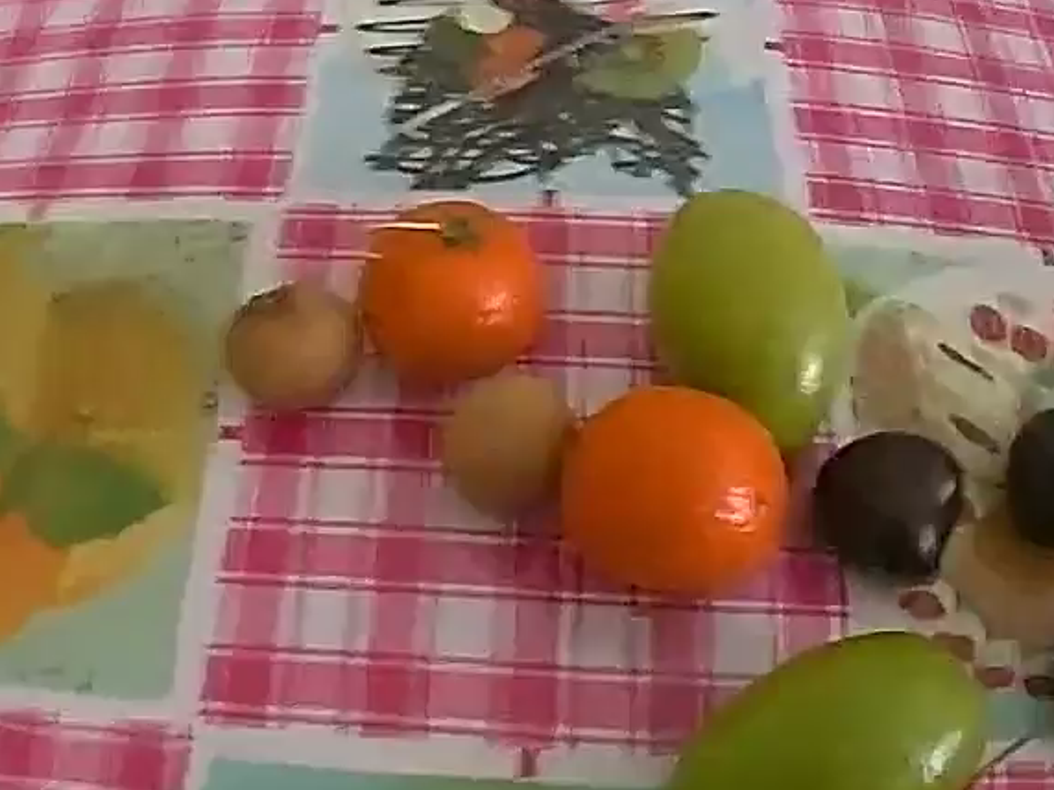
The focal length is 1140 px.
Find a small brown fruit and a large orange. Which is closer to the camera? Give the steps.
Small brown fruit: pixel (298, 338), depth ≈ 21.7 cm
Large orange: pixel (676, 478), depth ≈ 18.5 cm
Comparison: 18.5 < 21.7
Closer to the camera: large orange
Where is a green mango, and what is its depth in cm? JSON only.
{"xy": [840, 754], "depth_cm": 16.7}
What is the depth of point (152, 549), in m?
0.22
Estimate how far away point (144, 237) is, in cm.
25.5
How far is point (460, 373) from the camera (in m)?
0.22
